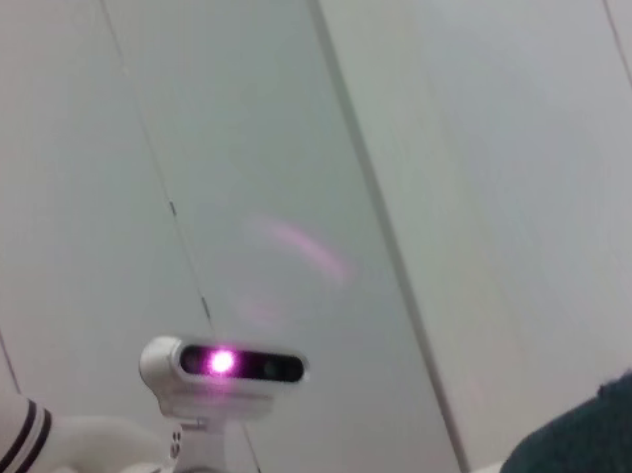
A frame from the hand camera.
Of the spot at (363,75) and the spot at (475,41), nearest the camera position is the spot at (475,41).
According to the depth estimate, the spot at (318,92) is 1.54 meters from the camera.
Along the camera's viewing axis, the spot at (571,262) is 0.88 meters out.
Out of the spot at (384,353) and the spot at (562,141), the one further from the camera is the spot at (384,353).
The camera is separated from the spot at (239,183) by 1.54 meters.
